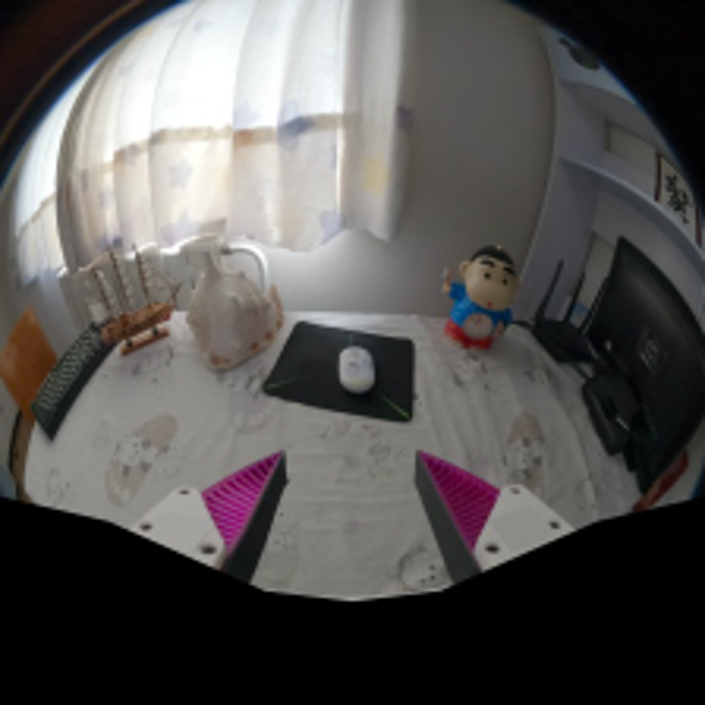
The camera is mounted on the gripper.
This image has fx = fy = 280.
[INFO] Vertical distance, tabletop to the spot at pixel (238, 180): 27.3 cm.
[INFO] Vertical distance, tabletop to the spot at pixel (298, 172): 29.2 cm.
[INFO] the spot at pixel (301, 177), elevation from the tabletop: 27.9 cm.
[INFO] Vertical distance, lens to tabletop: 36.2 cm.
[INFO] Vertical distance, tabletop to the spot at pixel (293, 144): 35.7 cm.
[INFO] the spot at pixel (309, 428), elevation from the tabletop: 0.0 cm.
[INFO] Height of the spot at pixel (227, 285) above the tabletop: 13.1 cm.
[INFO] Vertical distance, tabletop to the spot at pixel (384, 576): 0.0 cm.
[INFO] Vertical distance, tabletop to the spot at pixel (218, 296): 12.2 cm.
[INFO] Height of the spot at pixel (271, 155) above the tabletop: 33.0 cm.
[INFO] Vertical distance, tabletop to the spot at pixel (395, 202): 22.8 cm.
